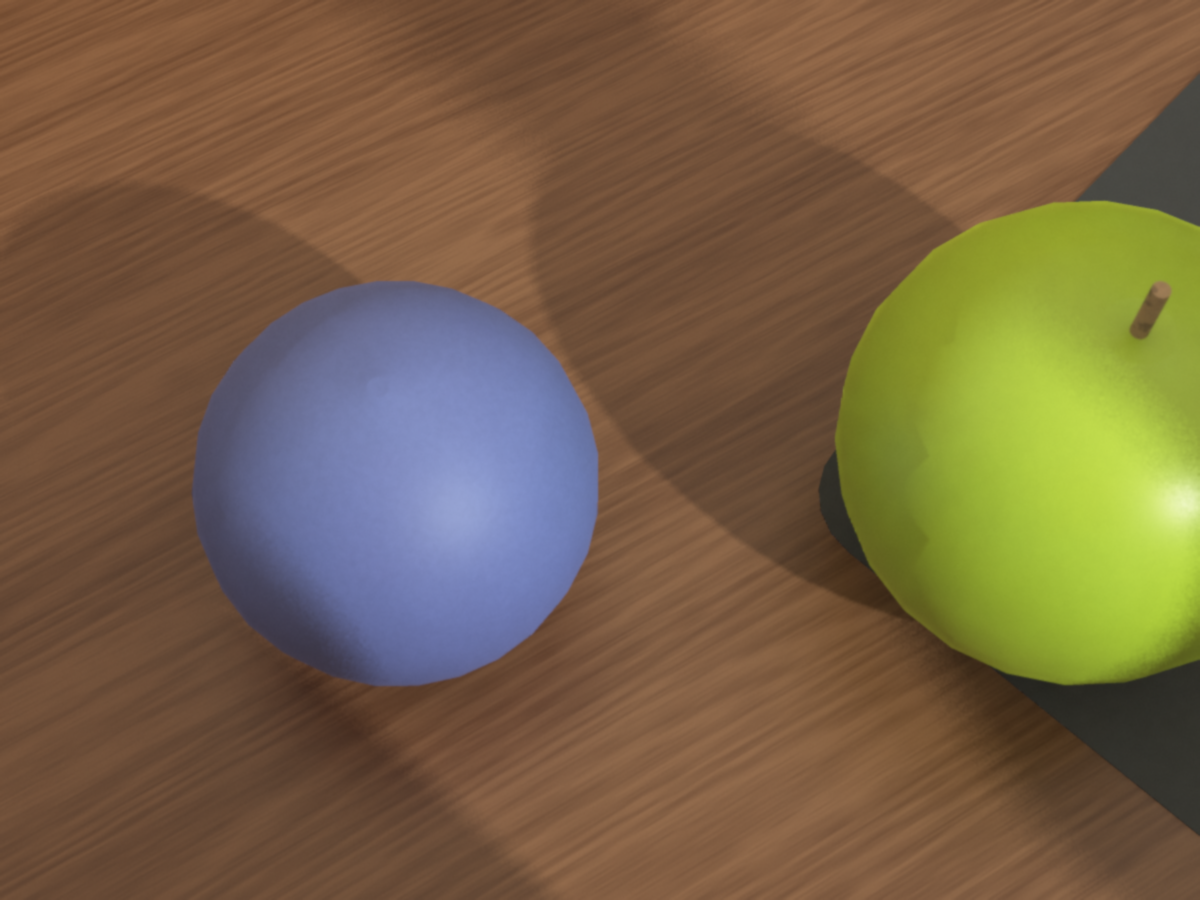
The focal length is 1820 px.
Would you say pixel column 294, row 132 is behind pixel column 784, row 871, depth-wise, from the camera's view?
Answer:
Yes
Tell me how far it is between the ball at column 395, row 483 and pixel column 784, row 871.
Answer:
Around 0.086 m, point to point.
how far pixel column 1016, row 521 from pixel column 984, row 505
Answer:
They're about 0.005 m apart.
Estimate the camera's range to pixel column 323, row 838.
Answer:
Its depth is about 0.270 m.
